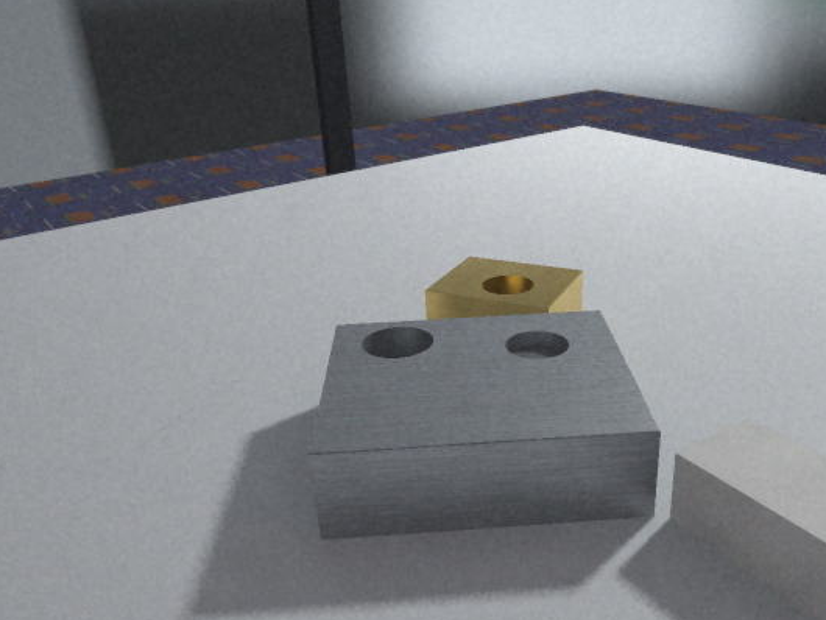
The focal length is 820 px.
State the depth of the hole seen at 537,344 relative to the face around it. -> 7mm
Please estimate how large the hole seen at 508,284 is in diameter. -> 28mm
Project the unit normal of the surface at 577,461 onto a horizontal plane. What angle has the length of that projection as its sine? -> 90°
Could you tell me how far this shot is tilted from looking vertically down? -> 67°
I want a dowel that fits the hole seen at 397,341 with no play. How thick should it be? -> 33mm
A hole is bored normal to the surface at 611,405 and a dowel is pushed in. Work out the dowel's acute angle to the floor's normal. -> 0°
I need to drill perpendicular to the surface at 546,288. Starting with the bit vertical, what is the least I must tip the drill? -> 0°
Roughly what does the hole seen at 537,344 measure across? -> 29mm
